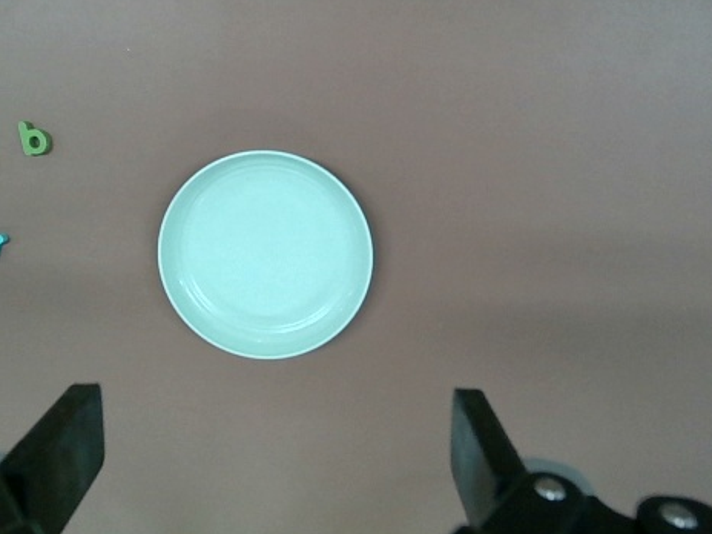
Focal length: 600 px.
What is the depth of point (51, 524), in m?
0.121
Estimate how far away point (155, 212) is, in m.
0.572
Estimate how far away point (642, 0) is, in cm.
51.8
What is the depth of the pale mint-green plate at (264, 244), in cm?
56.1
